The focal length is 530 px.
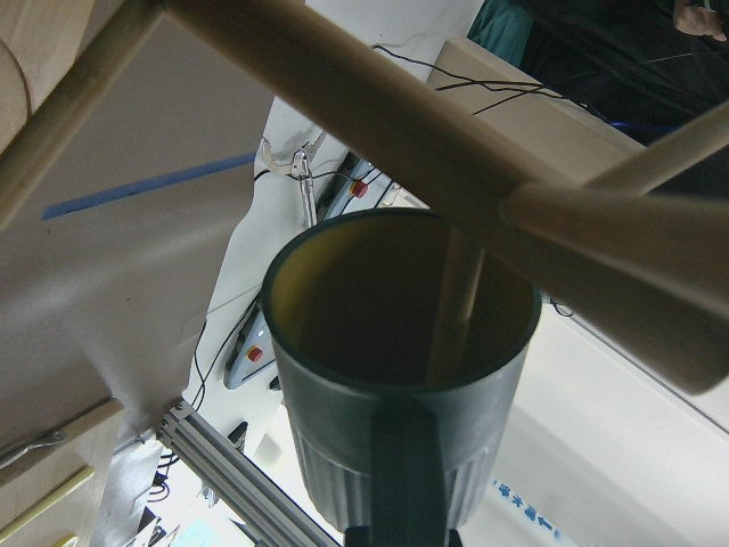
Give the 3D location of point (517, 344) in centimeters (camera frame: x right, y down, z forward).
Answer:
(3.8, 1.7, 13.1)

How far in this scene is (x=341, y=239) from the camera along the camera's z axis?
171 mm

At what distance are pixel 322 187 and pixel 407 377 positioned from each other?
2.411 feet

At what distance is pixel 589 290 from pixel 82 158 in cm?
30.5

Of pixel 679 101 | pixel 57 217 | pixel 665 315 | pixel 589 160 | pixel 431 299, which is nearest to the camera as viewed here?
pixel 665 315

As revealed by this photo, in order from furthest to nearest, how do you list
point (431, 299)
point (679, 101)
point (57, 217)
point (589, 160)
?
point (679, 101)
point (589, 160)
point (57, 217)
point (431, 299)

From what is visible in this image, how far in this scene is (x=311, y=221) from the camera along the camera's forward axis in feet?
2.83

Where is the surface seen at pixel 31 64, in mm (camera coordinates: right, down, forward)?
(-158, -101, 250)

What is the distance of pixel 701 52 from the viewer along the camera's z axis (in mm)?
1088

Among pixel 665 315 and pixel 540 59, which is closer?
pixel 665 315

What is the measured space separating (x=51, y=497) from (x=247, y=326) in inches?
19.95

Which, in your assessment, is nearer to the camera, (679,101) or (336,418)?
(336,418)

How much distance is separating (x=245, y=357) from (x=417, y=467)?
3.174 feet

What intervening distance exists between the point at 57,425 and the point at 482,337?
0.47 meters

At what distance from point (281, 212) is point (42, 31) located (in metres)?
0.60

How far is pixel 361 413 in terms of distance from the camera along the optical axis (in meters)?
0.12

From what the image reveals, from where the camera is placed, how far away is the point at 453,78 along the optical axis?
3.178 ft

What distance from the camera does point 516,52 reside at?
1.17 metres

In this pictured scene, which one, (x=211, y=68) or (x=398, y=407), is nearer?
(x=398, y=407)

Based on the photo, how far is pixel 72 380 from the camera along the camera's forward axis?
0.46 metres

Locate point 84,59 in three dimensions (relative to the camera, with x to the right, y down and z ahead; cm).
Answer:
(-7.2, -5.6, 13.6)

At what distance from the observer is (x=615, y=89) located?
3.794 ft

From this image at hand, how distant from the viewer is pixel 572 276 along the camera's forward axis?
0.407 ft
